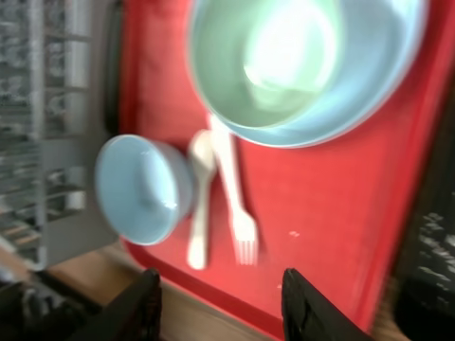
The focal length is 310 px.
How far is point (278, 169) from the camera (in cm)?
28.3
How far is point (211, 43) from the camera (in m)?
0.258
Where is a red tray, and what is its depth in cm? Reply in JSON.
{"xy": [328, 205], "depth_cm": 26.6}
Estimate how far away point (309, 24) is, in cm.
24.4
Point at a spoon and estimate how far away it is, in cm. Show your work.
Location: (201, 152)
Endpoints: (201, 269), (202, 130)
Apparent size = sqrt((202 - 201)**2 + (269 - 130)**2) = 139 px
Physical size ~ 15.5 cm
Depth = focal length * physical size / apparent size = 310 * 15.5 / 139 = 34.6 cm
